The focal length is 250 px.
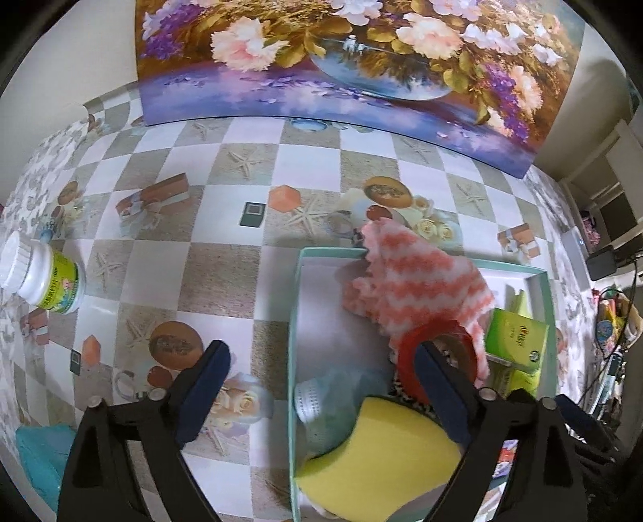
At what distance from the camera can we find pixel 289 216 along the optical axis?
0.212 meters

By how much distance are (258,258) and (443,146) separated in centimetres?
28.2

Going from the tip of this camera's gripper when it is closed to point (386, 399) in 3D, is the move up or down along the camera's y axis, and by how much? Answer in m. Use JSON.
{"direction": "down", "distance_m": 0.037}

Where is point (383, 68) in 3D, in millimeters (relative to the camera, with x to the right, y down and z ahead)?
(70, -231, 196)

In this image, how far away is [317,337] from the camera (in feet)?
0.596

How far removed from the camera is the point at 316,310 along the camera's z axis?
0.616ft

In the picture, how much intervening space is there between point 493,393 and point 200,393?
0.358 ft

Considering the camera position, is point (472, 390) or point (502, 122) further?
point (502, 122)

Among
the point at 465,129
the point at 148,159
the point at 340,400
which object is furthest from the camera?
the point at 465,129

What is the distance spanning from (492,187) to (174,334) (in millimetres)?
406

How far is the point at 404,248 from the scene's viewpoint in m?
0.156

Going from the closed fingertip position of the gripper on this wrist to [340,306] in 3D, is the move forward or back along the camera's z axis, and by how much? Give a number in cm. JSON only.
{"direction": "forward", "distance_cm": 6.1}

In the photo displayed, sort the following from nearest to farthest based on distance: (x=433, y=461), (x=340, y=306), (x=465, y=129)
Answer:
(x=433, y=461)
(x=340, y=306)
(x=465, y=129)

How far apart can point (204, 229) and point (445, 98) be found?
31.1 centimetres

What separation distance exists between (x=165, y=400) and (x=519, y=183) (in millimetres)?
481

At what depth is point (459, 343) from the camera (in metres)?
0.132

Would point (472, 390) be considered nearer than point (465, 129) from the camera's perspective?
Yes

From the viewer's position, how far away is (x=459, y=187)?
25.3 cm

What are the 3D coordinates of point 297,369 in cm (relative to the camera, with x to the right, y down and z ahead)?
(-1.7, 6.9, 17.3)

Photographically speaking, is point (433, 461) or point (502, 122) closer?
point (433, 461)

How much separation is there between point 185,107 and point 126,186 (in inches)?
4.88

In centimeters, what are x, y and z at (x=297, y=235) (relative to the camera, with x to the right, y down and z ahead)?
(-2.0, -3.4, 20.8)

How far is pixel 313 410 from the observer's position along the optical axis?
0.457 ft

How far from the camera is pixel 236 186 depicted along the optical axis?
0.216 meters

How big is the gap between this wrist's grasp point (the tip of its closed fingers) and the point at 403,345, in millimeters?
50

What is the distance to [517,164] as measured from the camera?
26.8 centimetres

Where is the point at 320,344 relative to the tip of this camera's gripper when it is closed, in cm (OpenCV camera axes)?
(0.1, 1.7, 5.0)
